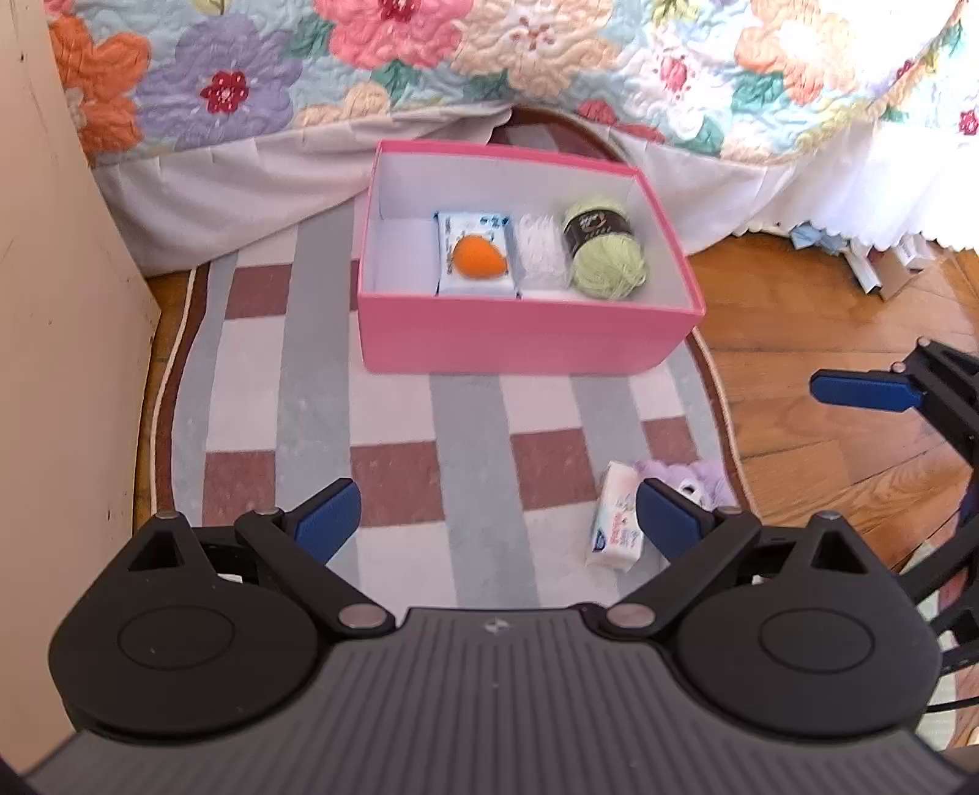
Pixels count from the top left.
If the robot picked up the purple plush toy, it would carry it to the orange egg-shaped sponge by moving it to the left in the frame.
from the camera's view, the purple plush toy is, relative to the pink box located at (525,341), on the right.
As the camera sees it, getting the orange egg-shaped sponge located at (480,257) to the small tissue pack located at (615,525) takes a move of 11.0 centimetres to the right, 23.2 centimetres down and 7.1 centimetres back.
